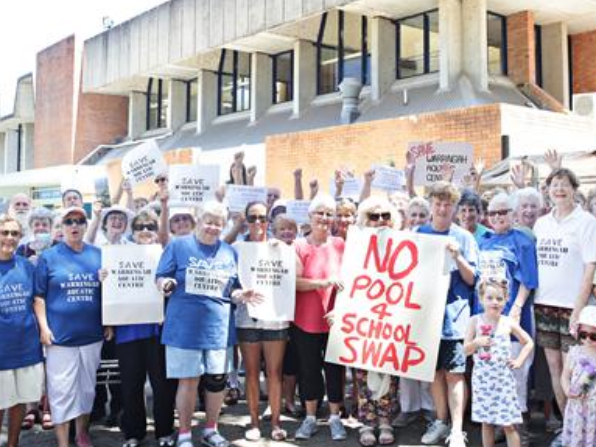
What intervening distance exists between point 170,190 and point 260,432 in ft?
10.3

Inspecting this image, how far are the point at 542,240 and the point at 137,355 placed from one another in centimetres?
332

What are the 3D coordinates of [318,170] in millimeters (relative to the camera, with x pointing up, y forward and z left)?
(1369, 17059, -523)

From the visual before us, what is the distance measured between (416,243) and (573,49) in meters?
16.4

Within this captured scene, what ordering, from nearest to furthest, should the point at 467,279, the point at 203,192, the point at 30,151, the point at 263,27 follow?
the point at 467,279 → the point at 203,192 → the point at 263,27 → the point at 30,151

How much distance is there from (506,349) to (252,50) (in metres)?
19.3

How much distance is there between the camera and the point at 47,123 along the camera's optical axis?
3019cm

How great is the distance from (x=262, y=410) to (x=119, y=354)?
169cm

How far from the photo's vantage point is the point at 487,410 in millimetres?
4600

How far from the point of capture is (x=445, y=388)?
5313 mm

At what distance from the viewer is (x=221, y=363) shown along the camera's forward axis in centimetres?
517

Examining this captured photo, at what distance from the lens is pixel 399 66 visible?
18.3 m

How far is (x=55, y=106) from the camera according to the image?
29.6 metres

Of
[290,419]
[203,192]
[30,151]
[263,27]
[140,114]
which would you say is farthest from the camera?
[30,151]

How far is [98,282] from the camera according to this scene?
5203mm

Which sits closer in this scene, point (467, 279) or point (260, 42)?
point (467, 279)

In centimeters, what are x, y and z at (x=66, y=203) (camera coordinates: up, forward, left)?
(21, 686, 240)

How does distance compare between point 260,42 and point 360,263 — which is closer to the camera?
point 360,263

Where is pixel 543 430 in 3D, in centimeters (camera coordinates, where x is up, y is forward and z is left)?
(-174, 561, -207)

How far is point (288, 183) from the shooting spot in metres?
18.0

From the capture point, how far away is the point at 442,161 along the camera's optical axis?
333 inches

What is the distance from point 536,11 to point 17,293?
16.0 meters

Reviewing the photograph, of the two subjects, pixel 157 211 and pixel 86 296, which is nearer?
pixel 86 296
